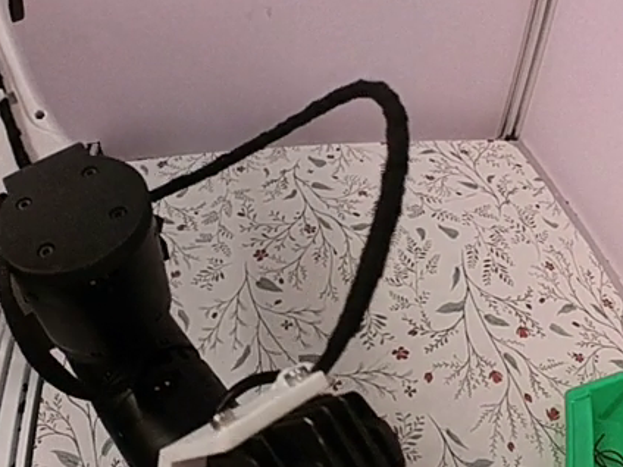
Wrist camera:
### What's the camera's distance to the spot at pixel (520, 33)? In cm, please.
That's 76.0 cm.

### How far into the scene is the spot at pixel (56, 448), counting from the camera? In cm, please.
About 40.4 cm from the camera.

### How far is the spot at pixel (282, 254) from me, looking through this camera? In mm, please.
Around 605 mm.

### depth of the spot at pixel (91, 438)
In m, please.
Maybe 0.416 m.

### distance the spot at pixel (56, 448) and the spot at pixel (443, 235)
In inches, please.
Straight line: 20.5 in.

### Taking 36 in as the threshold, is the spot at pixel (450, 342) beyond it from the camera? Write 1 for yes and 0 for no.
0

